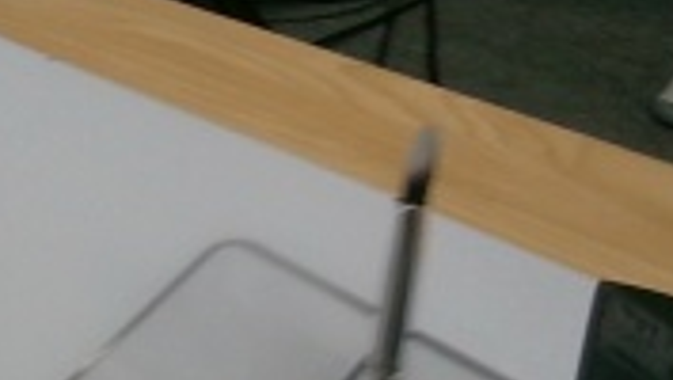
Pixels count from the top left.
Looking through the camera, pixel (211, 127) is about 14.8 inches away.
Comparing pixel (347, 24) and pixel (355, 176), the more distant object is pixel (347, 24).
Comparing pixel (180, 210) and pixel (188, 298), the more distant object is pixel (180, 210).
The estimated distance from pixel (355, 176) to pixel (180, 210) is 3.4 inches.
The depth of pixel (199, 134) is 14.7 inches.
